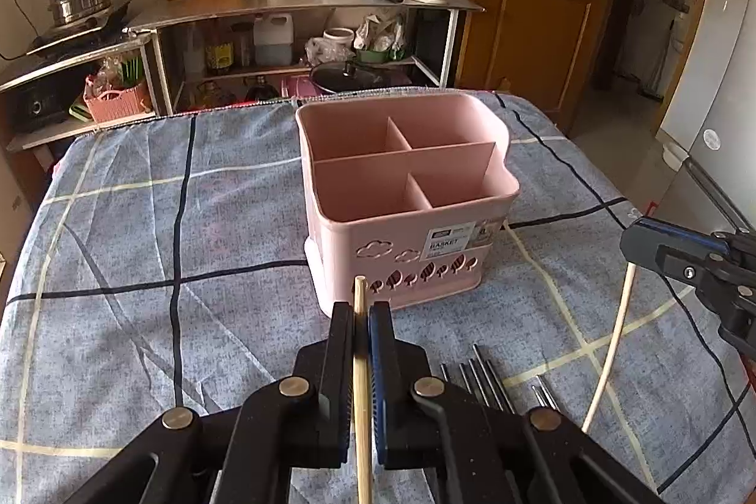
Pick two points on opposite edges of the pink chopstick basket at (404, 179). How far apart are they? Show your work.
True size ≈ 17.1 cm
Opposite edges: (401, 93), (419, 302)
Size in the image = √((419 - 401)² + (302 - 93)²) = 210 px
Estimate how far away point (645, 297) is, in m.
0.311
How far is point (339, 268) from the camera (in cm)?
25.5
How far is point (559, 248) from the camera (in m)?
0.357
